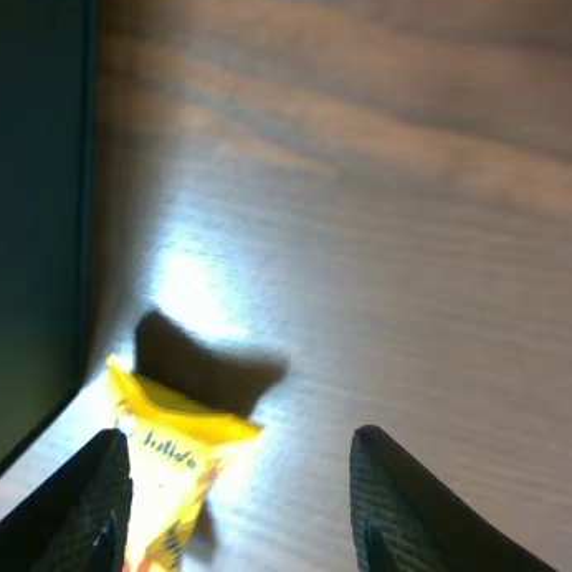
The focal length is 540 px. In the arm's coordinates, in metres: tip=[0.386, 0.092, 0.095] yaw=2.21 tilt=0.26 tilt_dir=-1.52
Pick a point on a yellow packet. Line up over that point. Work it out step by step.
Yellow packet: at (164, 483)
Spot straight below the gripper: (298, 287)
Error right in the image ≈ -0.043 m
Error up in the image ≈ -0.070 m
Image right, in the arm's axes = (cos(yaw), sin(yaw)) = (cos(2.21), sin(2.21)) = (-0.597, 0.803)
Image up, in the arm's axes = (-sin(yaw), cos(yaw)) = (-0.803, -0.597)
Move = error right × image right + error up × image up = -0.043 × (-0.597, 0.803) + (-0.070) × (-0.803, -0.597) = (0.082, 0.007) m
Target = tip + move = (0.386, 0.092) + (0.082, 0.007) = (0.468, 0.099) m
Length of the move = √(0.082² + 0.007²) = 0.082 m
Already lined up (within 0.02 m)? 0.082 ≥ 0.02, so no
